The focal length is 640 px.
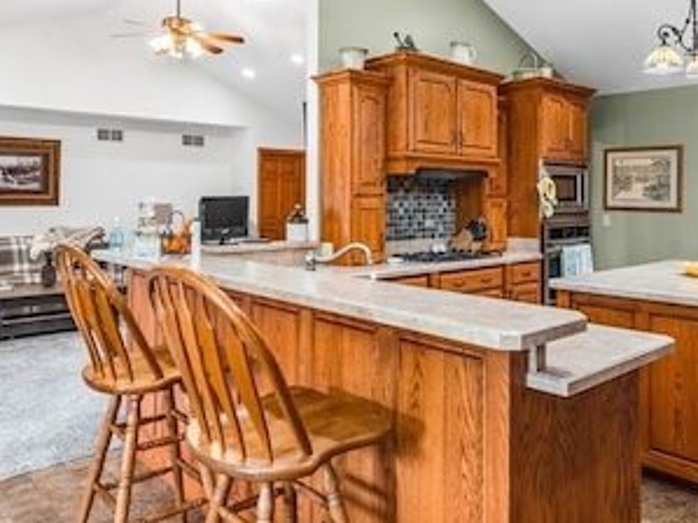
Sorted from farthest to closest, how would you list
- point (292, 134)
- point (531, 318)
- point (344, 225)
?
point (292, 134) > point (344, 225) > point (531, 318)

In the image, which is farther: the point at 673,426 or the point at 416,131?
the point at 416,131

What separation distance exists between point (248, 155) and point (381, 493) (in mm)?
8095

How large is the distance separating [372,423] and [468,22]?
477 centimetres

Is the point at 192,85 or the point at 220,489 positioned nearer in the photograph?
the point at 220,489

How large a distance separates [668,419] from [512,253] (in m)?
2.76

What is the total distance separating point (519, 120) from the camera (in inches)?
221

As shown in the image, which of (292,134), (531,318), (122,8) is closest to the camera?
(531,318)

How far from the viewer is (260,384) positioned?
2224mm

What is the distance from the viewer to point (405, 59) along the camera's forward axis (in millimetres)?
4536

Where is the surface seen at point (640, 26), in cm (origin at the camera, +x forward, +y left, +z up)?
(518, -251, 202)

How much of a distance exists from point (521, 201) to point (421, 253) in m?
1.25

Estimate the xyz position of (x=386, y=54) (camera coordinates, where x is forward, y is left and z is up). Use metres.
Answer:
(4.74, -0.30, 1.58)

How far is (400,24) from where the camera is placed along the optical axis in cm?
509

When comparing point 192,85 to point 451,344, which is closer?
point 451,344

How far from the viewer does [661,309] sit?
2.78 meters

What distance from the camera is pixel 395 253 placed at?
17.0ft

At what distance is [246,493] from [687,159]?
536cm

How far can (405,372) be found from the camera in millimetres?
1714

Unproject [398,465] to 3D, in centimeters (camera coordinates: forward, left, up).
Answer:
(176, -14, -54)

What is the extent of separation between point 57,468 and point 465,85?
3.77m

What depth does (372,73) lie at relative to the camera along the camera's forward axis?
14.8 feet

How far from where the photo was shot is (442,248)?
543 cm
